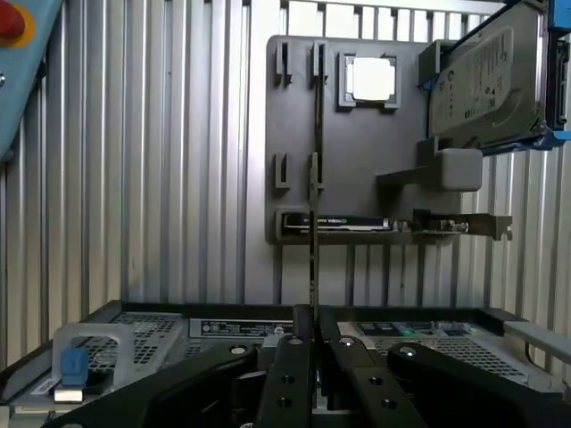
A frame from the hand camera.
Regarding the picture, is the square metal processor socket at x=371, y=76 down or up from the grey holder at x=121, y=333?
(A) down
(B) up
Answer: (B)
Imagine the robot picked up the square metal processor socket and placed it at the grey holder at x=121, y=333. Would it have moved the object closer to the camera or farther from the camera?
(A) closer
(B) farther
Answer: (A)
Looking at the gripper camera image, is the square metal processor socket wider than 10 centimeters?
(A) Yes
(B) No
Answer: (B)
